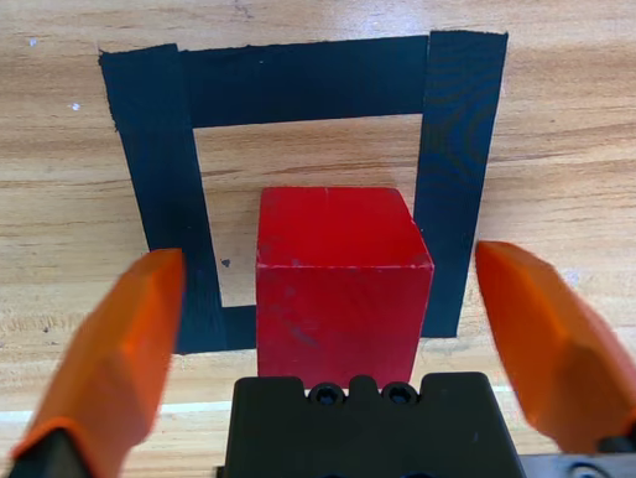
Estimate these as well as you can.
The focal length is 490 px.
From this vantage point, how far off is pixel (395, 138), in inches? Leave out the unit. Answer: 5.3
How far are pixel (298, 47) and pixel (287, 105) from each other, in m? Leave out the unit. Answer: 0.015
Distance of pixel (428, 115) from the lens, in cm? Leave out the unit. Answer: 13.3
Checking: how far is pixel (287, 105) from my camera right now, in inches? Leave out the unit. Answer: 5.1
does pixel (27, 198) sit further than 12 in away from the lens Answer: no
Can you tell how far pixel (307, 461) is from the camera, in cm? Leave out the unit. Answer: 6.6
